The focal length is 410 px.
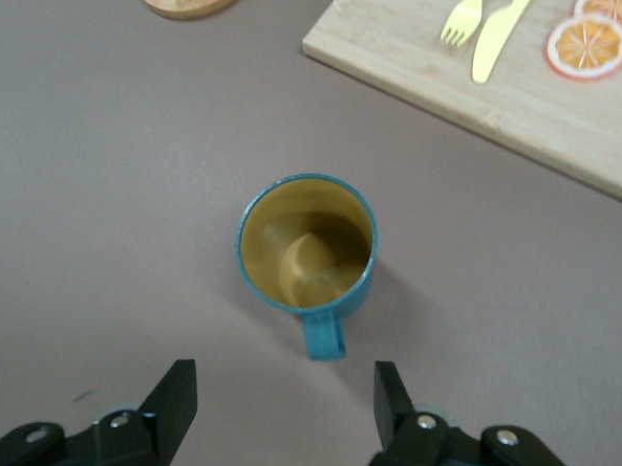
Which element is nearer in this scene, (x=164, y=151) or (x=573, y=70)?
(x=573, y=70)

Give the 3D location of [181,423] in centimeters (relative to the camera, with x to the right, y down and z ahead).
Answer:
(-4.5, 6.6, 13.9)

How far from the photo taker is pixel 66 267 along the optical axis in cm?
35.9

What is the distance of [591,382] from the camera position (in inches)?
10.66

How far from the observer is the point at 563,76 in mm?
329

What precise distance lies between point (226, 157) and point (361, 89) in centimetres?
13.9

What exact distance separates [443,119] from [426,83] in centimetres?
3.4

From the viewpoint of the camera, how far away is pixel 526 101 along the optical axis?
1.075 ft

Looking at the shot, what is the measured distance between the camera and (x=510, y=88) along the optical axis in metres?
0.33

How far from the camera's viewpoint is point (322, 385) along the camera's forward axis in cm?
29.6

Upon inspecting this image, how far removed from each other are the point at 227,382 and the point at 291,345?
56 mm

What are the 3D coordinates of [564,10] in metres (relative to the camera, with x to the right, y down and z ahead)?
(0.217, -0.190, 0.349)

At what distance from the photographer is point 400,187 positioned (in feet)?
1.10

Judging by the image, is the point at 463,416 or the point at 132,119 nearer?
the point at 463,416

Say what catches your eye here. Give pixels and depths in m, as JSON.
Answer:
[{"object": "cup", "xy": [307, 245], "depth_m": 0.330}]

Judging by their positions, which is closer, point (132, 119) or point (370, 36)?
point (370, 36)

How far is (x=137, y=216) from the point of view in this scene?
1.198 feet

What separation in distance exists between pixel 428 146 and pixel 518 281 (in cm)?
13.1
